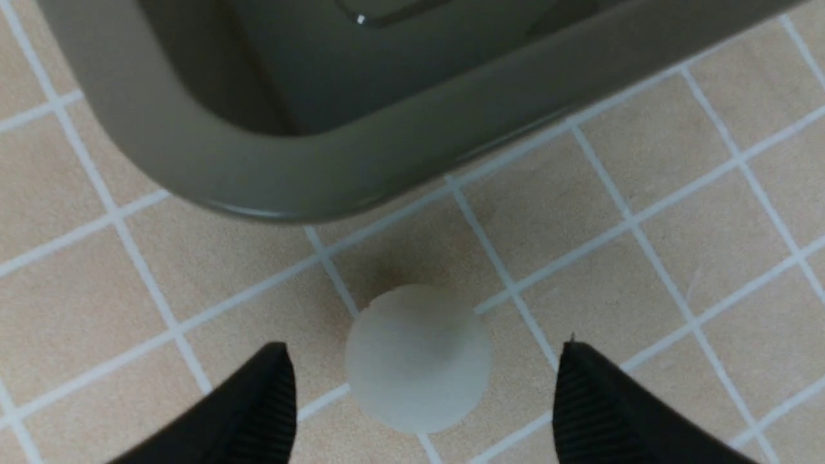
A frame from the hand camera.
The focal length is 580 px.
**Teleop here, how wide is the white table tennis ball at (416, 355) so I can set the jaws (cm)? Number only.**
3.8

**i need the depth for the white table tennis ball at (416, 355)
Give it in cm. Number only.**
14.6

